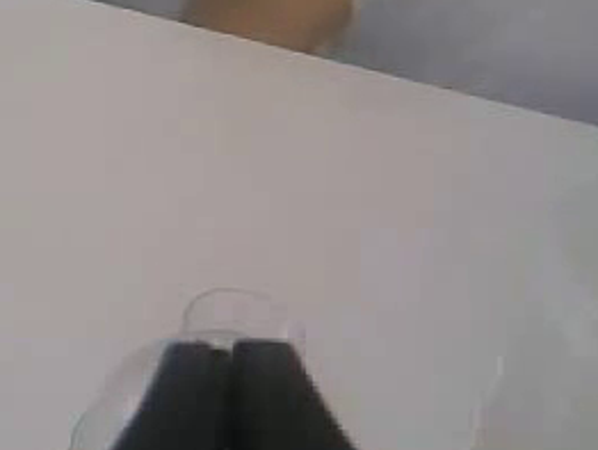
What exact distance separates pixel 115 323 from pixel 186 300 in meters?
0.035

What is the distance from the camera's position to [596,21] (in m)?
0.697

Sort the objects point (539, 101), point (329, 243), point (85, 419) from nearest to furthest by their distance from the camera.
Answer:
point (85, 419), point (329, 243), point (539, 101)

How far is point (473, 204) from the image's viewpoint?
0.590 metres

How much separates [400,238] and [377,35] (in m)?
0.212

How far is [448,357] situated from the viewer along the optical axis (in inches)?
18.54

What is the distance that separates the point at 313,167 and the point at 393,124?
3.50 inches

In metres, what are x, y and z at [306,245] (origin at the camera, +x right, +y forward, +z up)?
(0.003, 0.513, -0.009)

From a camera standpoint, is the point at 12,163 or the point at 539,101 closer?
the point at 12,163

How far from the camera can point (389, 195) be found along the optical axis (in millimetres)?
573

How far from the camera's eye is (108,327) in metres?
0.426

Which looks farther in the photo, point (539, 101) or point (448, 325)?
point (539, 101)

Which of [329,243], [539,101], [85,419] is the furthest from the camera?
[539,101]

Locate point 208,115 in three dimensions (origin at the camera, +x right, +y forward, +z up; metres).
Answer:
(-0.048, 0.593, 0.058)

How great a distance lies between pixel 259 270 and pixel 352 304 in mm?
42

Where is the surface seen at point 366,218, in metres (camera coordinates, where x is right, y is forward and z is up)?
(0.032, 0.549, 0.004)

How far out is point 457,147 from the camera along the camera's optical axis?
643 millimetres

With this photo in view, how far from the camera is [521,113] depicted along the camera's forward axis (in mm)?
709

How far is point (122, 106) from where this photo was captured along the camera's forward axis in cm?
57.6

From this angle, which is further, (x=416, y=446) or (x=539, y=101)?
(x=539, y=101)

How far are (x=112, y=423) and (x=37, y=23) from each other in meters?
0.319

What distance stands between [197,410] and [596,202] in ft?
1.829

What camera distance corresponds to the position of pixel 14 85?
1.850 ft
